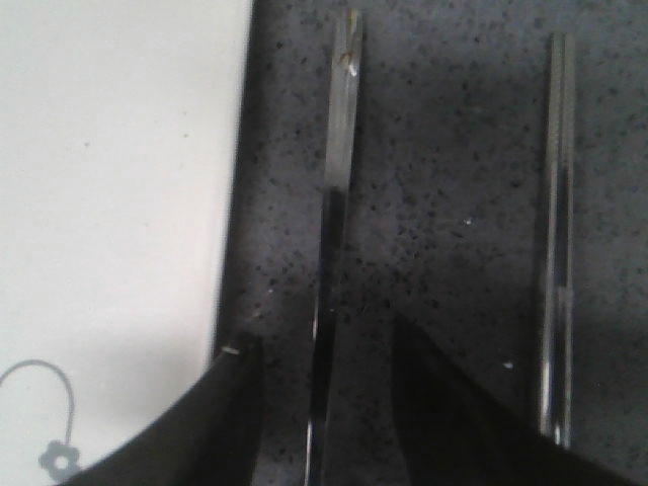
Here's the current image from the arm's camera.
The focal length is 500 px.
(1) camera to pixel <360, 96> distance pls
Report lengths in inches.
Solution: 5.8 inches
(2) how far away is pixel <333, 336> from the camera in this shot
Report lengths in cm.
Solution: 14.5 centimetres
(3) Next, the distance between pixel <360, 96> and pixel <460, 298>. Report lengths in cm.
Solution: 6.6 centimetres
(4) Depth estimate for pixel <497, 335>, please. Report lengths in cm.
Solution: 14.5 centimetres
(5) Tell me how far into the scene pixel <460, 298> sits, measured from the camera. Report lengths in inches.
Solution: 5.7 inches
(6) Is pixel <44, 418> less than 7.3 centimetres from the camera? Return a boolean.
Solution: false
